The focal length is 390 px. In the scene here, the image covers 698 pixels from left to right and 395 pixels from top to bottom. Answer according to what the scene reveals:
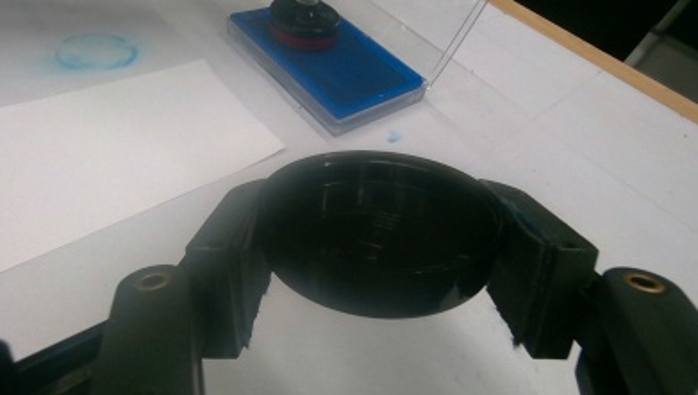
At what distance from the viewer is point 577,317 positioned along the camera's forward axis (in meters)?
0.071

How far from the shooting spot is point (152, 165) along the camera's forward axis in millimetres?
209

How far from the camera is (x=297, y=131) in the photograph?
24.7 centimetres

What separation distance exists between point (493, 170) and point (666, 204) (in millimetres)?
128

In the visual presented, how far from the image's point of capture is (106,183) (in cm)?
19.6

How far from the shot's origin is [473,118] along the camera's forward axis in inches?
11.58

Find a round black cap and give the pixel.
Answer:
[379, 229]

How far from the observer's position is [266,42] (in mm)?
278

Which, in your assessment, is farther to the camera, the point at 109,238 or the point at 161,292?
the point at 109,238

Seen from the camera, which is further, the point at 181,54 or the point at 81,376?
the point at 181,54

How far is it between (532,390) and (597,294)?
0.130 m

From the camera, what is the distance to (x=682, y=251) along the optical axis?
0.247 m

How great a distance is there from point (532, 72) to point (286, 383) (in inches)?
13.34

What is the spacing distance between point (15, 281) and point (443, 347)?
0.185m

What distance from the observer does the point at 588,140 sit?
1.002 feet

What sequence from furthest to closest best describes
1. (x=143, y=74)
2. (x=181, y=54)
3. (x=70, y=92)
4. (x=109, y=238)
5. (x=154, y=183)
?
(x=181, y=54), (x=143, y=74), (x=70, y=92), (x=154, y=183), (x=109, y=238)

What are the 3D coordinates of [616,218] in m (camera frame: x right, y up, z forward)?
(0.174, -0.014, 0.254)

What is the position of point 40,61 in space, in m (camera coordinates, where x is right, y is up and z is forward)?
(-0.198, 0.087, 0.243)
